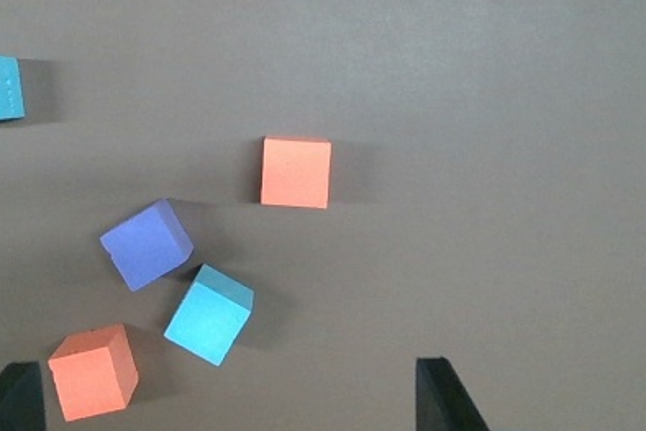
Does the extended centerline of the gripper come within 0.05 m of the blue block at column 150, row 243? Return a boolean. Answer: False
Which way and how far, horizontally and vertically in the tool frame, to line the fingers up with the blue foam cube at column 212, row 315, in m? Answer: 0.041 m to the left / 0.150 m down
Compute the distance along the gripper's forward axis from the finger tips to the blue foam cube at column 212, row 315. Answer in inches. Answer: 15.9 in
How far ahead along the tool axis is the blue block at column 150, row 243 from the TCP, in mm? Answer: 407 mm
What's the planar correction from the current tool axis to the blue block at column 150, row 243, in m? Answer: 0.097 m to the left / 0.083 m down
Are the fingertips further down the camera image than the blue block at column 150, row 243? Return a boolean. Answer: True
